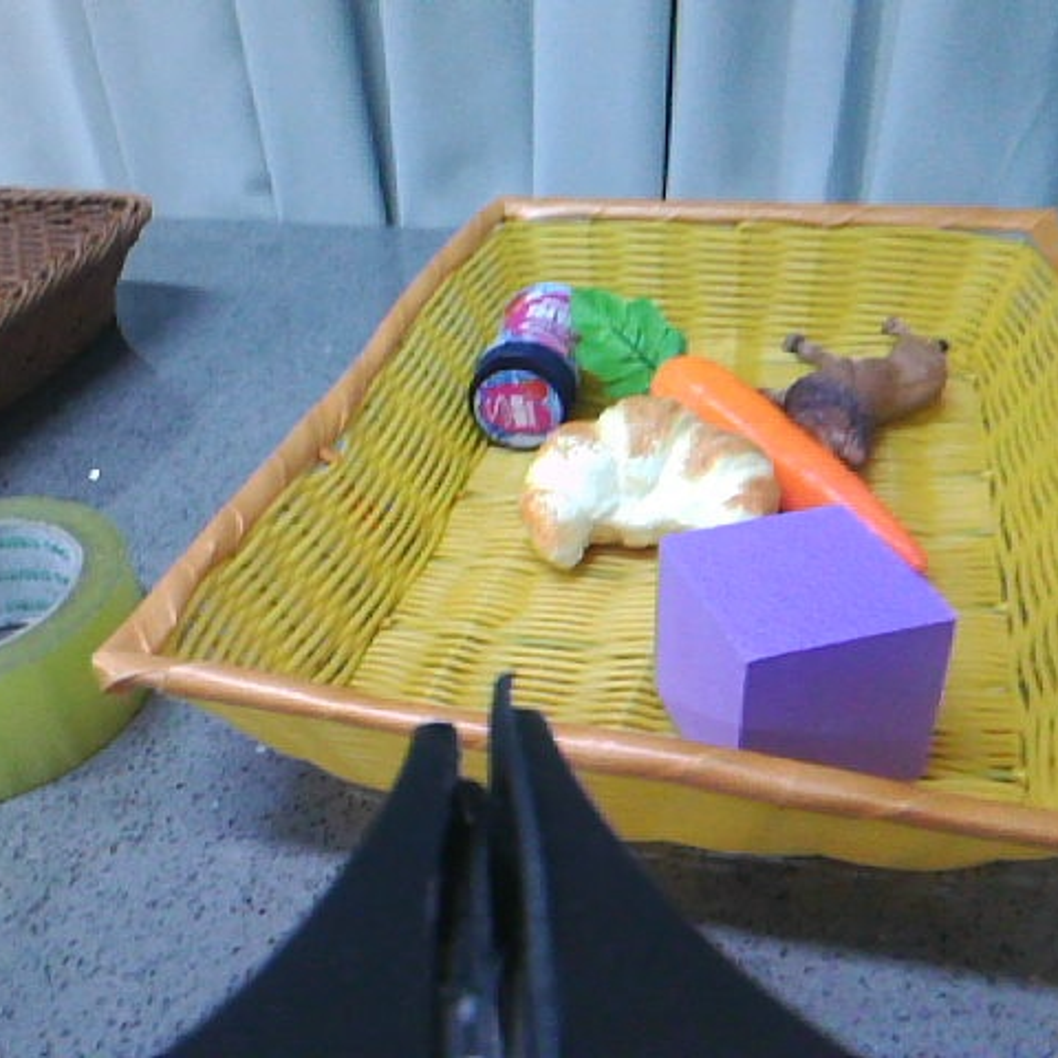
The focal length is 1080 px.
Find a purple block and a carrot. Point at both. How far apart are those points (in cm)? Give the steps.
Purple block: pixel (805, 644), depth ~ 28.1 cm
Carrot: pixel (814, 479), depth ~ 41.5 cm
Offset in the image plane ~ 6.4 cm
Depth offset = 41.5 - 28.1 = 13.4 cm
Total distance = sqrt(offset in the image plane**2 + depth offset**2) = sqrt(6.4**2 + 13.4**2) = 14.8 cm
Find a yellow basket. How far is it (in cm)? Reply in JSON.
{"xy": [349, 607], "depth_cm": 38.5}
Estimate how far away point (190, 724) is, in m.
0.380
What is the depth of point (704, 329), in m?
0.572
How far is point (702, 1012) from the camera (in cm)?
6.4
